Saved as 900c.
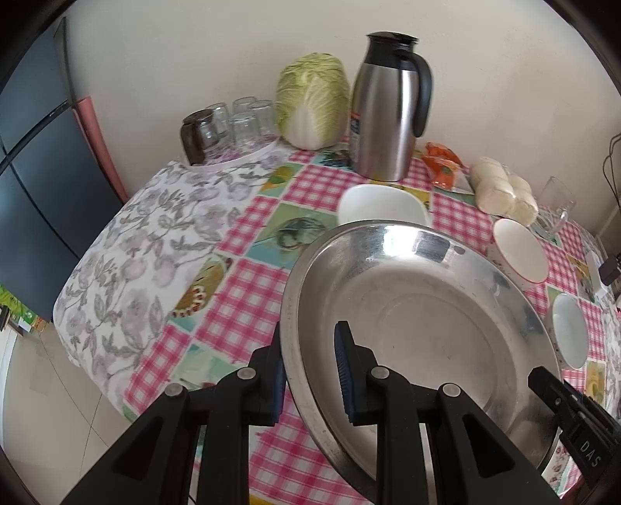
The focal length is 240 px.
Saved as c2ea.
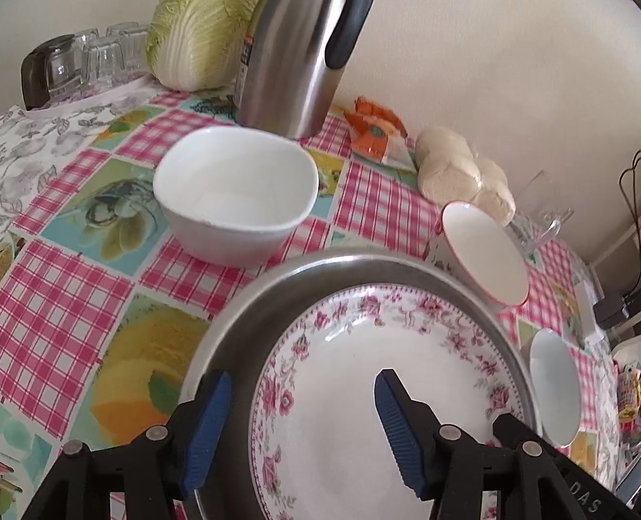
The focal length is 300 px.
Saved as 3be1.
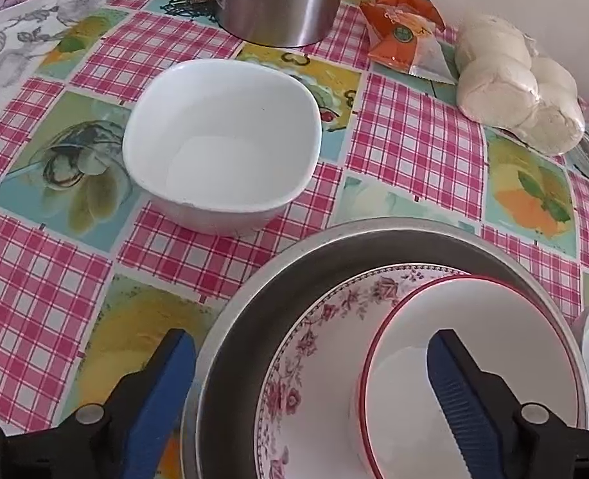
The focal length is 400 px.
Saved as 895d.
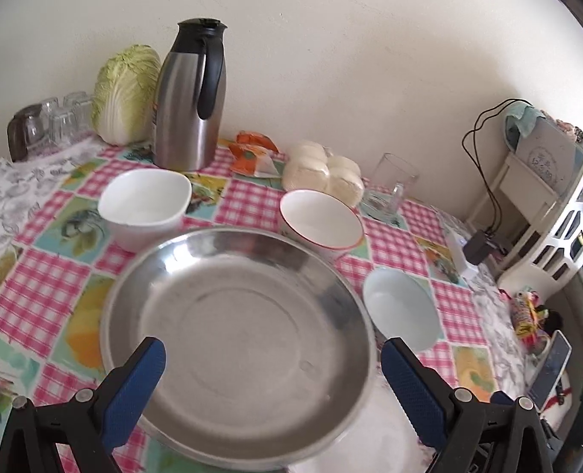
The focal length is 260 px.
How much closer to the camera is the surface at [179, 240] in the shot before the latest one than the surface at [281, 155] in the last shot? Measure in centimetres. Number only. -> 32.2
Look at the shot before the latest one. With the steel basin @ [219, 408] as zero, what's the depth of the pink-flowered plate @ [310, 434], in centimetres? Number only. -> 2.5
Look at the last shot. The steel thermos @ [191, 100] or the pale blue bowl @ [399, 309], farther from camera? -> steel thermos
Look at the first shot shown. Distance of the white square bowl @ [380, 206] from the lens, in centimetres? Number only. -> 30.8
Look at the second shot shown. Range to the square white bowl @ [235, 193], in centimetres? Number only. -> 25.6
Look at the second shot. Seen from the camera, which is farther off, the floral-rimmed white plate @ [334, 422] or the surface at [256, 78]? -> surface at [256, 78]
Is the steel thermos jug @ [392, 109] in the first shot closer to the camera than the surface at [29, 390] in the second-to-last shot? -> no
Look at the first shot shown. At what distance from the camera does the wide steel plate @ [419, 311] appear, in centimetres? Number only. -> 16.7
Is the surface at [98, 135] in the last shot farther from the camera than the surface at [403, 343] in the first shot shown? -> yes
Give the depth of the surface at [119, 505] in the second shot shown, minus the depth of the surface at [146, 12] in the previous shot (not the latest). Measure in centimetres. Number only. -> -24.2
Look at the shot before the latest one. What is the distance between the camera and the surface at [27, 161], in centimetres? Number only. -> 24.4
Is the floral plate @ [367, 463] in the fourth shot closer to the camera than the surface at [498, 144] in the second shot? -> yes
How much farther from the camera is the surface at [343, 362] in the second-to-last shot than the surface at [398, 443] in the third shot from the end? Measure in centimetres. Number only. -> 12.4
